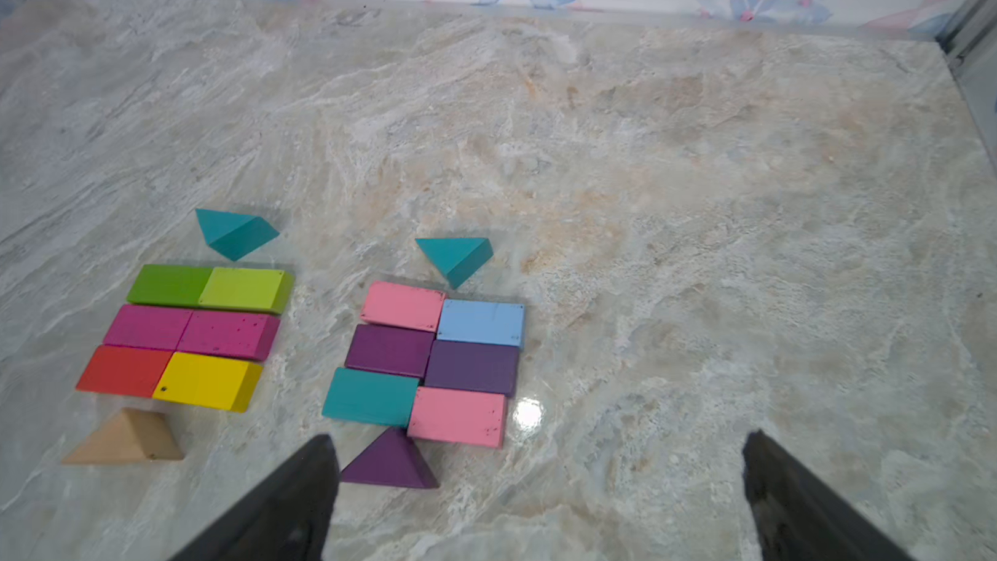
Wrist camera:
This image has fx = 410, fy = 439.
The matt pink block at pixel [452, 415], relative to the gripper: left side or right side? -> Left, as far as I can tell.
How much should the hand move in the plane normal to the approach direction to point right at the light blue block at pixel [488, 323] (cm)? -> It's 4.4 cm to the left and 10.9 cm down in the gripper's frame.
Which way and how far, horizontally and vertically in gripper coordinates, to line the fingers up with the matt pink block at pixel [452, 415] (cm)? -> Aligning the claw with the matt pink block at pixel [452, 415] in the end effector's frame takes 6.4 cm to the left and 14.2 cm down.
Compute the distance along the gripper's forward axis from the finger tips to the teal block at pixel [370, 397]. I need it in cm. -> Close to 13.7 cm.
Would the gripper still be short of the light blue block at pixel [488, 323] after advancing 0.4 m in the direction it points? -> no
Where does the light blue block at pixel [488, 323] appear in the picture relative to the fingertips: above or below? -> The light blue block at pixel [488, 323] appears above the fingertips in the picture.
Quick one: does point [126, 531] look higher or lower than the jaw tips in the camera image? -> Point [126, 531] is lower in the camera image.
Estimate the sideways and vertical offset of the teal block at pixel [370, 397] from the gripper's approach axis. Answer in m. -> The alignment correction needed for the teal block at pixel [370, 397] in the gripper frame is 0.121 m to the left and 0.138 m down.
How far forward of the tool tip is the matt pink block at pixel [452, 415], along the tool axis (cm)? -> Close to 12.8 cm.
